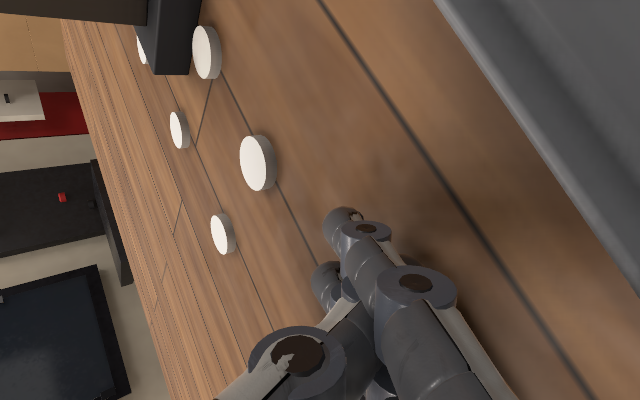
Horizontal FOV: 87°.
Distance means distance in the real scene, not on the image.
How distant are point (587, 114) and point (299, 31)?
132 mm

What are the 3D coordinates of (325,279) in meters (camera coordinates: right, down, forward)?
(0.002, 0.030, 0.126)

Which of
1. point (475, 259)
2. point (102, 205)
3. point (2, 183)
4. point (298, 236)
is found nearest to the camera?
point (475, 259)

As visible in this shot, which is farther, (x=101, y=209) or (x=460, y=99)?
(x=101, y=209)

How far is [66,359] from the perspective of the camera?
8.758 feet

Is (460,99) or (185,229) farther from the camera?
(185,229)

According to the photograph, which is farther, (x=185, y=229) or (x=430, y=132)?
(x=185, y=229)

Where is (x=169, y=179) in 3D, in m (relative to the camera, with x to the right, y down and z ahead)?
(-0.190, -0.026, 0.427)

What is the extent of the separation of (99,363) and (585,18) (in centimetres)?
352.4

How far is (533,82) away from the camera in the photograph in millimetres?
74

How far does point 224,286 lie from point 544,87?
12.75 inches

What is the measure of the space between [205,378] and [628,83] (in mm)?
563

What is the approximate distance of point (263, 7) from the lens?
18.9 cm

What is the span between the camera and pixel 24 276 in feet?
9.59

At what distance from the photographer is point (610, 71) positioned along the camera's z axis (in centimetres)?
7.8

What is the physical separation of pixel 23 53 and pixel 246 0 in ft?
10.05

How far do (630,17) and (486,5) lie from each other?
3.0 cm

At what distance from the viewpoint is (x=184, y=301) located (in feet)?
1.65

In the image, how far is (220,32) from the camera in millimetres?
236

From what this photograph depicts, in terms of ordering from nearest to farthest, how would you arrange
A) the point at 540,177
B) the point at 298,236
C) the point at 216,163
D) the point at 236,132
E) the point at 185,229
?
the point at 540,177
the point at 298,236
the point at 236,132
the point at 216,163
the point at 185,229

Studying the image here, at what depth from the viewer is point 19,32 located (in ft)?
7.27

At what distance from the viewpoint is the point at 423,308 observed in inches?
2.59

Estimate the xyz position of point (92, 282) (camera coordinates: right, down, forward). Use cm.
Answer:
(-203.5, 73.8, 302.5)
